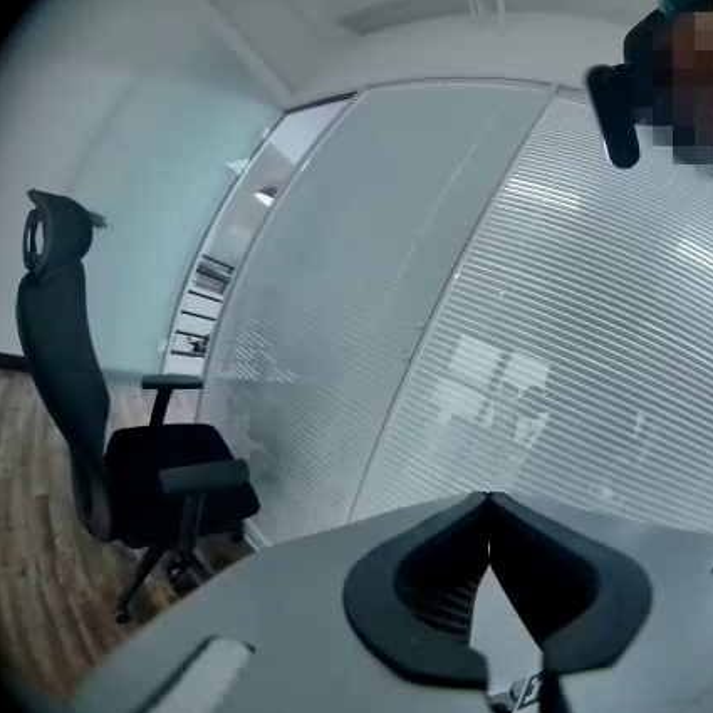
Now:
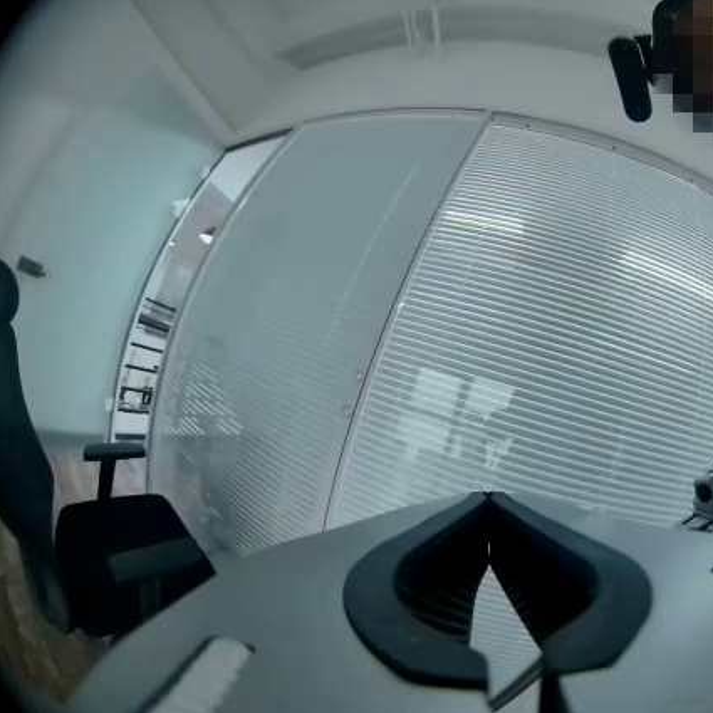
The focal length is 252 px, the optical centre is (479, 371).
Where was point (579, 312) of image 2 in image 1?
[629, 295]
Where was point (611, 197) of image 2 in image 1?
[670, 186]
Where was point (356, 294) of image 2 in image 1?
[415, 258]
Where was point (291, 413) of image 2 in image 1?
[343, 364]
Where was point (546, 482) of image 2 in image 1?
[578, 453]
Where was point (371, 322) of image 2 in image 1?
[428, 285]
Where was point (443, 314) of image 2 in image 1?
[498, 283]
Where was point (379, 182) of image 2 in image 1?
[441, 153]
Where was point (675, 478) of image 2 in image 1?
[701, 469]
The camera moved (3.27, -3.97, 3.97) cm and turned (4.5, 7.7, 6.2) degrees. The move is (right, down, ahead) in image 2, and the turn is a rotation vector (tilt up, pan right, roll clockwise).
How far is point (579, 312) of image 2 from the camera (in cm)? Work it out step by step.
In image 1: (629, 295)
Lens distortion: too large to triangulate
Estimated depth ≈ 66.2 cm
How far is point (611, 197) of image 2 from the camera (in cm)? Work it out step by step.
In image 1: (670, 186)
Lens distortion: too large to triangulate
Estimated depth ≈ 73.4 cm
